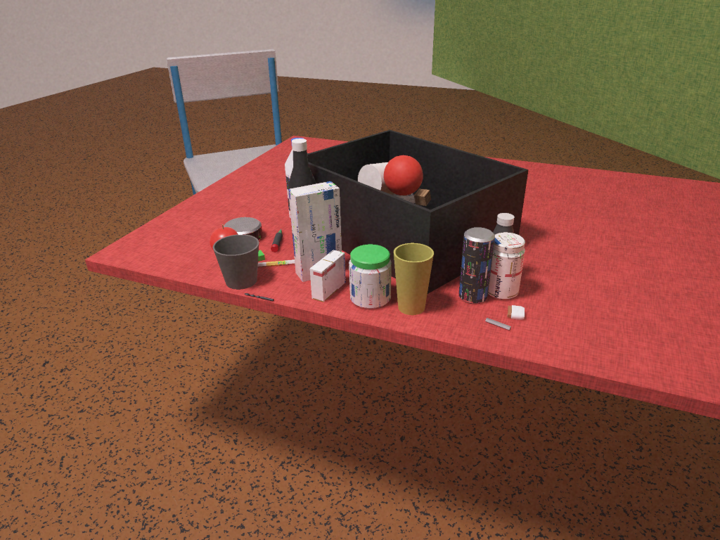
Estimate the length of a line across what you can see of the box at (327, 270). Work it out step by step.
Actual size ≈ 7.9 cm
Endpoints: (327, 255), (328, 297)
Apparent size = √((328 - 327)² + (297 - 255)²) = 42 px
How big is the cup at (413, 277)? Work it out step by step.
Actual size ≈ 12.6 cm
Endpoints: (413, 243), (413, 314)
Apparent size = 314 - 243 = 71 px
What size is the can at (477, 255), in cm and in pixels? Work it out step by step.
Actual size ≈ 13.9 cm
Endpoints: (472, 303), (480, 228)
Apparent size = √((480 - 472)² + (303 - 228)²) = 75 px
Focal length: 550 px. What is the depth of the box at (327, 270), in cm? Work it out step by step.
Distance = focal length × actual size / apparent size = 550 × 7.9 / 42 = 103.5 cm
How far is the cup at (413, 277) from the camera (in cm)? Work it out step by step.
Distance = focal length × actual size / apparent size = 550 × 12.6 / 71 = 97.6 cm
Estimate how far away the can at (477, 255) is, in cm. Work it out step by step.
Distance = focal length × actual size / apparent size = 550 × 13.9 / 75 = 101.9 cm
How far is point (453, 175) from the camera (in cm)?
126.8
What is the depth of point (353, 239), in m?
1.15
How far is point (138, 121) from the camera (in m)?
4.46
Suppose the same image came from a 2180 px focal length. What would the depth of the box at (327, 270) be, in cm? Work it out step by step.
Distance = focal length × actual size / apparent size = 2180 × 7.9 / 42 = 410.0 cm
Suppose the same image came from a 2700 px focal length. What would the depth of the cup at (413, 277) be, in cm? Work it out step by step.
Distance = focal length × actual size / apparent size = 2700 × 12.6 / 71 = 479.2 cm
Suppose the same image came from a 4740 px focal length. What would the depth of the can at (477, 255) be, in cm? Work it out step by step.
Distance = focal length × actual size / apparent size = 4740 × 13.9 / 75 = 878.5 cm
